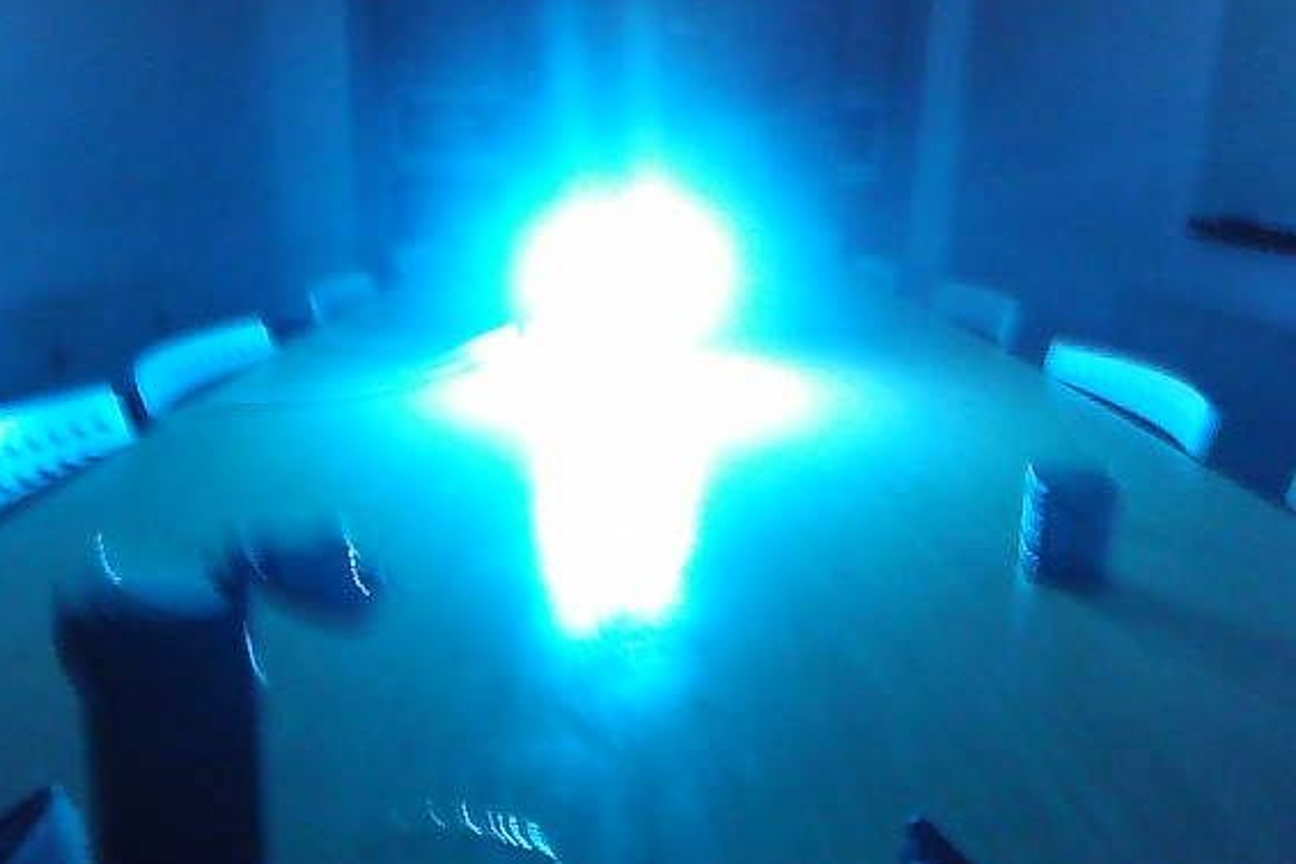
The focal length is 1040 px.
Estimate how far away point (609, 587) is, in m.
0.886
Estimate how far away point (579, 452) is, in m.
1.273
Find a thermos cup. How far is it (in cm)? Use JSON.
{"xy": [175, 775], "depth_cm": 38.7}
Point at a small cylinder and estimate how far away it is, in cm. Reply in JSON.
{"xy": [1067, 523], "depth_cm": 88.3}
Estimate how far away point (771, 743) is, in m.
0.651
